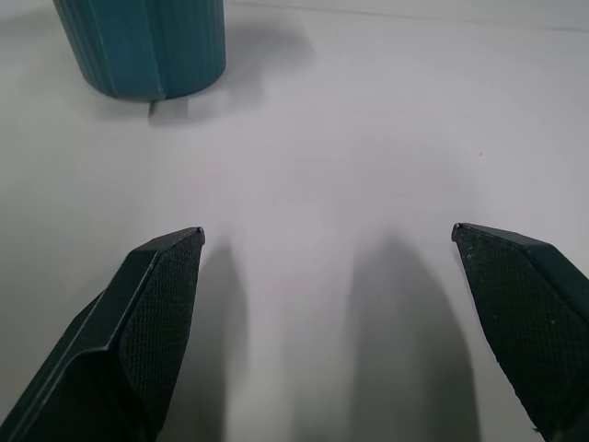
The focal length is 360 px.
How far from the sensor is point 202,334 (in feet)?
0.314

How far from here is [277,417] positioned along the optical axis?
8.4 cm

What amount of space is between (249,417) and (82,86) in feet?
0.549

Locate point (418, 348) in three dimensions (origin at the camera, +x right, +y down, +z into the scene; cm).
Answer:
(3.4, 3.4, 9.5)

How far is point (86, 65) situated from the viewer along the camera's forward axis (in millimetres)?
156

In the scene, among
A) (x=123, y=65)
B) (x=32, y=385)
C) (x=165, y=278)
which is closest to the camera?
(x=32, y=385)

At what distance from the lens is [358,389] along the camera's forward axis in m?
0.089

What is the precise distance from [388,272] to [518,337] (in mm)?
43

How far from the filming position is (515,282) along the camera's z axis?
74 mm

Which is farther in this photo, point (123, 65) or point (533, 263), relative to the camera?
point (123, 65)

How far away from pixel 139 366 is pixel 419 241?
9.1 centimetres

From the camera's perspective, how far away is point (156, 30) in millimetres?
141

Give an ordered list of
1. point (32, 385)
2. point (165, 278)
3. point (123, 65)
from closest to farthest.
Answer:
point (32, 385)
point (165, 278)
point (123, 65)

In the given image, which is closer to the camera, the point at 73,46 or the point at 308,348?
the point at 308,348

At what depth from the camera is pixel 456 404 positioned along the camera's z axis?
3.40 inches

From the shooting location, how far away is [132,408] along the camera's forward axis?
6.1 centimetres

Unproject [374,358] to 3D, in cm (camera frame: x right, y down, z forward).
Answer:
(2.2, 3.6, 9.4)

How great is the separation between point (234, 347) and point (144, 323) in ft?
0.116

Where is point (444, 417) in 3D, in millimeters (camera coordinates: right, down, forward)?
(37, 46, 85)

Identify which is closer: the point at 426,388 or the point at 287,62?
the point at 426,388

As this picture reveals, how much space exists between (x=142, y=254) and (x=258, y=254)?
0.046 m

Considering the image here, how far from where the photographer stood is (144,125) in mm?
156

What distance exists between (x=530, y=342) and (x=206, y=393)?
2.78 inches
